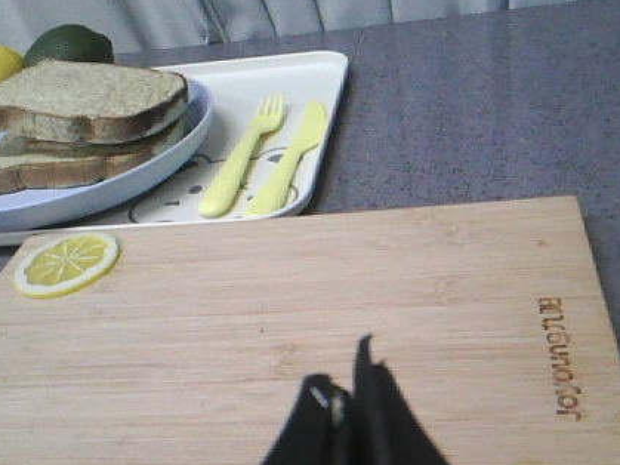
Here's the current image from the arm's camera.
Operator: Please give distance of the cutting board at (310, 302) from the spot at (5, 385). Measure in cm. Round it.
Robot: 15 cm
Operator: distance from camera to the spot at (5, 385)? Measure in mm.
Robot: 352 mm
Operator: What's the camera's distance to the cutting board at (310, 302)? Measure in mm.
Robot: 360 mm
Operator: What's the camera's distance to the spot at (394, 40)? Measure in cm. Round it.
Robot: 68 cm
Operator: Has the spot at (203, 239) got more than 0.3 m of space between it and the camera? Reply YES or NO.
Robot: YES
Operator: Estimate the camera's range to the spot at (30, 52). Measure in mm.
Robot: 635 mm
